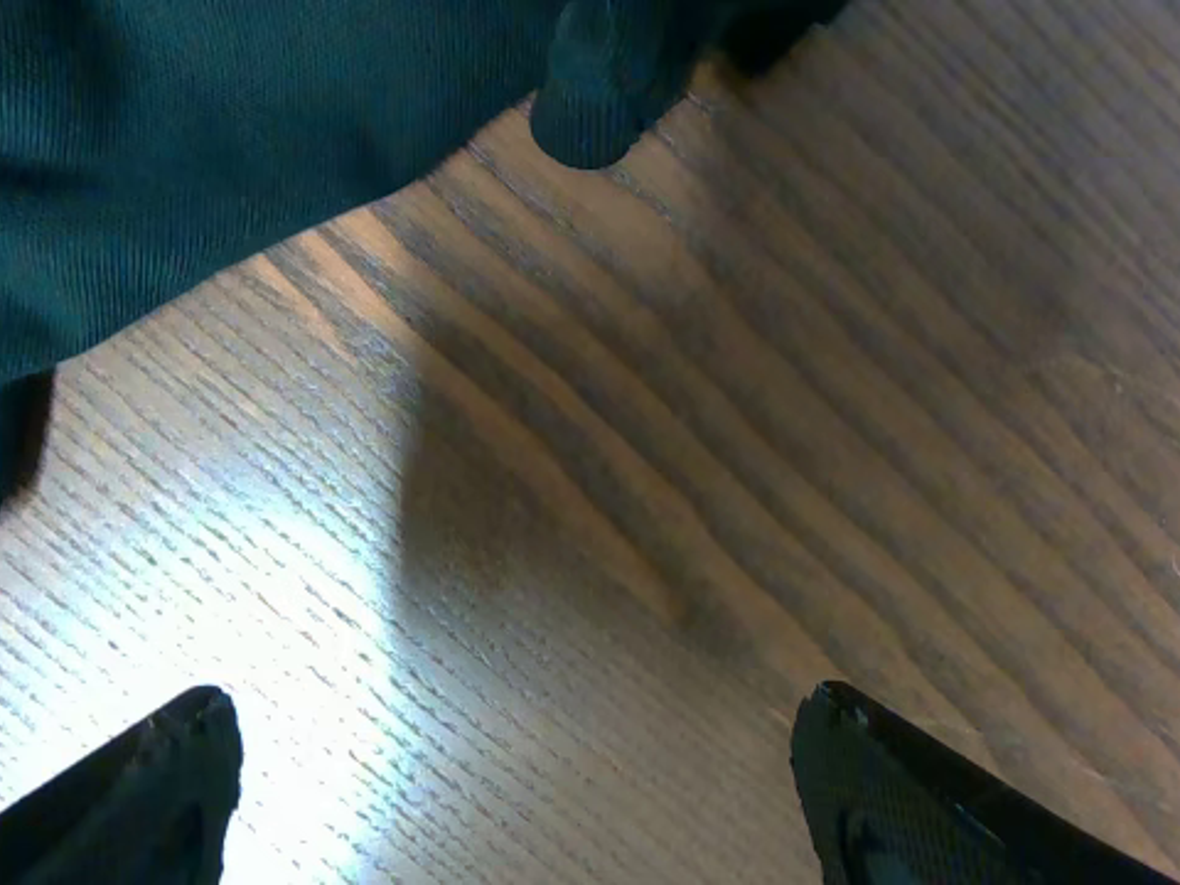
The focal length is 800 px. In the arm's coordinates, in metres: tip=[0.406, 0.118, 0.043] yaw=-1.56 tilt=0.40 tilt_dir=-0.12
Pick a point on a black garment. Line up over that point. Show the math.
Black garment: at (13, 161)
Going straight down, the gripper lands at: (498, 609)
Gap right in the image ≈ -0.074 m
Gap up in the image ≈ 0.075 m
Image right, in the arm's axes = (cos(yaw), sin(yaw)) = (cos(-1.56), sin(-1.56)) = (0.011, -1.000)
Image up, in the arm's axes = (-sin(yaw), cos(yaw)) = (1.000, 0.011)
Move = gap right · image right + gap up · image up = -0.074 · (0.011, -1.000) + 0.075 · (1.000, 0.011) = (0.074, 0.075) m
Target = tip + move = (0.406, 0.118) + (0.074, 0.075) = (0.480, 0.193) m
Distance to move = √(0.074² + 0.075²) = 0.105 m
Lined up to begin with (within 0.02 m)? 0.105 ≥ 0.02, so no
